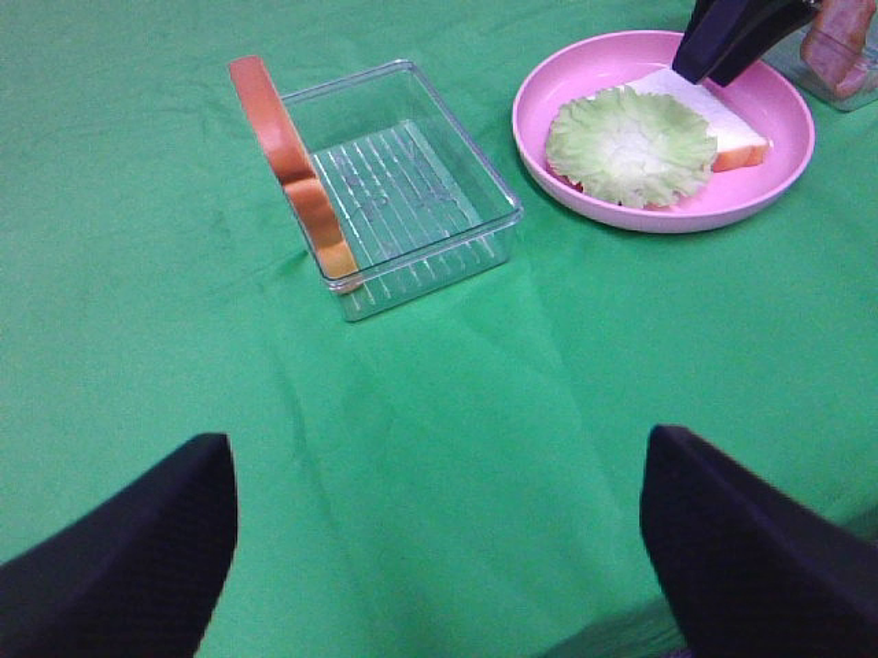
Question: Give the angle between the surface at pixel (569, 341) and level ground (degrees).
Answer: about 0 deg

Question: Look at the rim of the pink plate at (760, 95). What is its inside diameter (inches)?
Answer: about 8.0 inches

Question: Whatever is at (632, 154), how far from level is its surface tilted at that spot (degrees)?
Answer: about 4 deg

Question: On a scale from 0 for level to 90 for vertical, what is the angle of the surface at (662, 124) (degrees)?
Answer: about 23 deg

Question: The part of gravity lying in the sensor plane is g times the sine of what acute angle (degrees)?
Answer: about 35 deg

